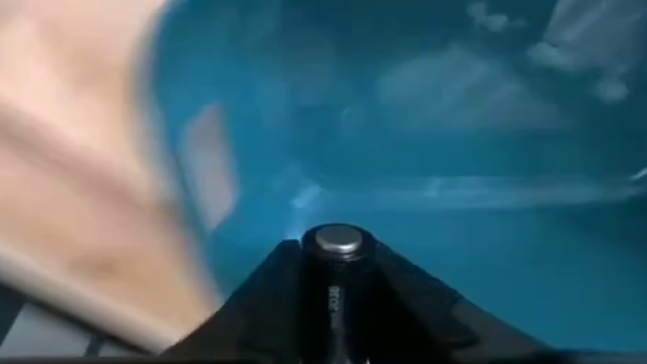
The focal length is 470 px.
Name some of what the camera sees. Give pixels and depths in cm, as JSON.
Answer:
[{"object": "battery", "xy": [332, 308], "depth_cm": 8.8}]

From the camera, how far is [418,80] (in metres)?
0.15

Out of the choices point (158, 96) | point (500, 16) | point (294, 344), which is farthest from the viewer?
point (158, 96)

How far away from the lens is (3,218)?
0.647 ft

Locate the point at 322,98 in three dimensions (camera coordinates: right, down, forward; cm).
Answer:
(0.0, -2.8, 15.5)

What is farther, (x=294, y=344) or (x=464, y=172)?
(x=464, y=172)

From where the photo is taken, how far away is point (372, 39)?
0.466 feet

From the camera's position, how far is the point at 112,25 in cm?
14.3

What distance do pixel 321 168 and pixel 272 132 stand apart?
0.89 inches

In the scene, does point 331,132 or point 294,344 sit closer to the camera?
point 294,344

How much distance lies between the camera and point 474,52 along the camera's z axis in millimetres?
143

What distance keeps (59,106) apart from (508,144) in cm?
15.9

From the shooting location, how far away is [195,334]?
0.206ft

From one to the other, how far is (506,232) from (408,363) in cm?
10.8

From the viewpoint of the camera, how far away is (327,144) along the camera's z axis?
0.17 m

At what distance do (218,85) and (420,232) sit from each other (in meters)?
0.09

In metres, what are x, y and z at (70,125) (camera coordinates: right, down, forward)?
(-0.094, -0.021, 0.167)

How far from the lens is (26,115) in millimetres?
165
